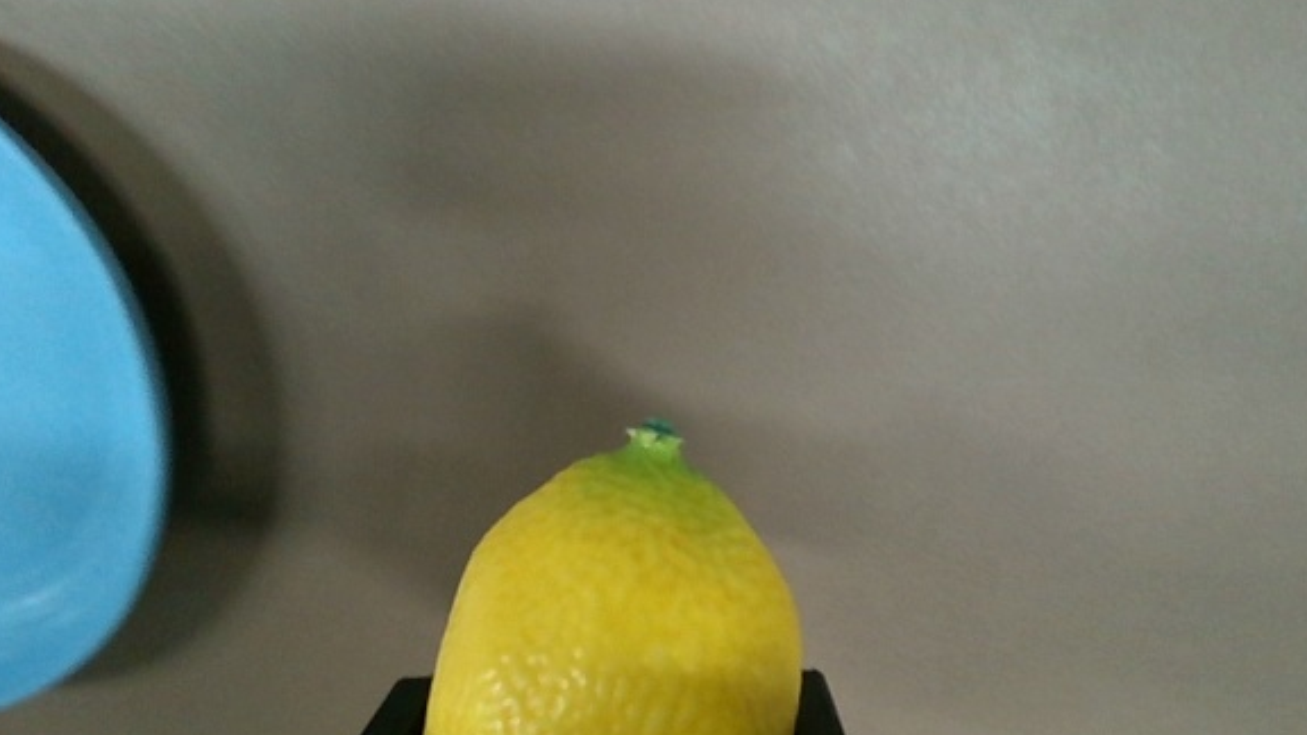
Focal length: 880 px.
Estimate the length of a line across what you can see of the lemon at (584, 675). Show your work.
Actual size ≈ 5.4 cm
Edge pixels: (436, 671), (797, 681)
Size in pixels = sqrt((797 - 436)^2 + (681 - 671)^2) = 361 px
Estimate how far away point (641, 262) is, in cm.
22.2
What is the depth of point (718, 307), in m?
0.22
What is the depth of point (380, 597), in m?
0.26
